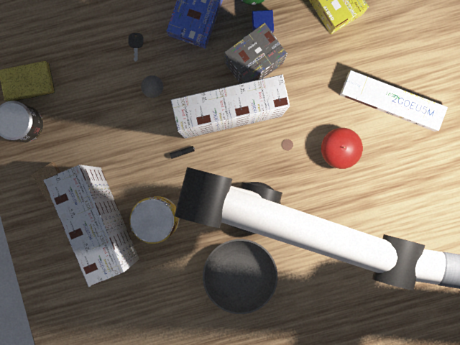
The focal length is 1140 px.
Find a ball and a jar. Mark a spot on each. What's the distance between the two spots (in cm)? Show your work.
Ball: at (152, 86), depth ≈ 200.6 cm
Jar: at (154, 219), depth ≈ 189.4 cm
Offset in the image plane ≈ 22.9 cm
Depth offset = 200.6 - 189.4 = 11.2 cm
Distance = √(offset in the image plane² + depth offset²) = √(22.9² + 11.2²) = 25.5 cm
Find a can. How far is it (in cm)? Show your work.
Position in the image: (19, 122)
Opposite edges: (21, 103), (21, 141)
Span in the image = 141 - 103 = 38 px
Physical span ≈ 6.7 cm
Distance from the camera = focal length · physical span / span in the image = 1140 · 6.7 / 38 = 201.0 cm
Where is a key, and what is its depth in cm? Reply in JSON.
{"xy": [136, 43], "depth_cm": 204.3}
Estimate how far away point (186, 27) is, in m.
1.978
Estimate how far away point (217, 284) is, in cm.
203.4
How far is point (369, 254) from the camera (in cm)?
181.5
